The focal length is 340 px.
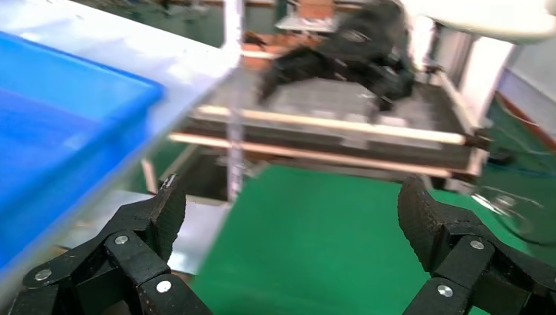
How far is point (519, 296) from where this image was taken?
0.097 metres

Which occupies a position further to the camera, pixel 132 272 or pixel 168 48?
pixel 168 48

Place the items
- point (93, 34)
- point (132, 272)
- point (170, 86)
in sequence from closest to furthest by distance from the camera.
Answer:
point (132, 272) < point (170, 86) < point (93, 34)

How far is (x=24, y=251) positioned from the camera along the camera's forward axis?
9.84 inches

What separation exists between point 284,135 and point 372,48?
689mm

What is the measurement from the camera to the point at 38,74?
40.0 cm

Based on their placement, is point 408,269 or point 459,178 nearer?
point 408,269

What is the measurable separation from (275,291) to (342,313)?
0.110m

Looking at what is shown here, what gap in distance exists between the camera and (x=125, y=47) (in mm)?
600

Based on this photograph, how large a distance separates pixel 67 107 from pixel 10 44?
8.8 cm

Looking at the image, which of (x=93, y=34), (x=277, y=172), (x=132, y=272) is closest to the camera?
(x=132, y=272)

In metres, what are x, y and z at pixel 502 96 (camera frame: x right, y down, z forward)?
(2.053, -0.557, 3.060)

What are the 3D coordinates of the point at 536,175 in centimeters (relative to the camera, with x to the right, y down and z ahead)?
(164.9, 11.6, 211.9)

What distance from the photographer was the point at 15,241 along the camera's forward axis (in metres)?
0.236

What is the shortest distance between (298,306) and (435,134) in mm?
633

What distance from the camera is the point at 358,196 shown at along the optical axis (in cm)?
75.1

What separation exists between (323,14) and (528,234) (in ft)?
8.218

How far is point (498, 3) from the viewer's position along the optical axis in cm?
47.0

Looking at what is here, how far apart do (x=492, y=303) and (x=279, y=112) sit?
0.958 m

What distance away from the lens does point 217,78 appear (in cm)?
56.5

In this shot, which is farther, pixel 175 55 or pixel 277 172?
pixel 277 172

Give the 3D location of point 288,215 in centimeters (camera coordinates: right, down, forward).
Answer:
(2.2, 12.0, 69.0)

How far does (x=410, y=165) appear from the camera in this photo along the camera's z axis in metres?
0.970
